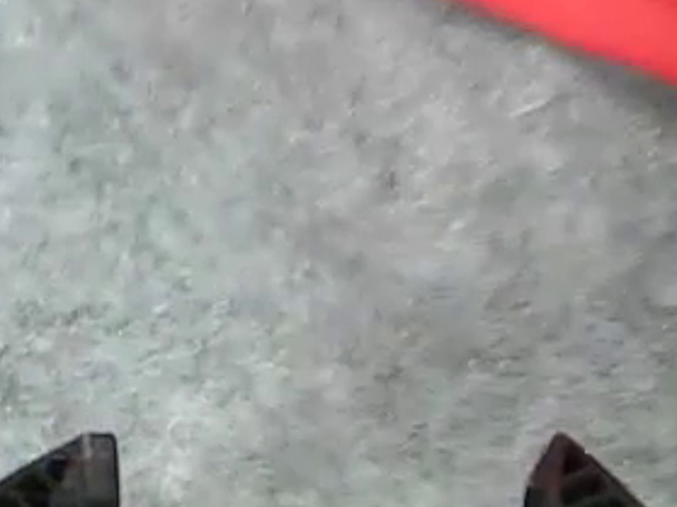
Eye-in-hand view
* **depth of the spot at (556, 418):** 8 in
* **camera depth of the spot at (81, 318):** 8 in
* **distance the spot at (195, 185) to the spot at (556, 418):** 3 in
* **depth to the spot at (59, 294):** 8 in
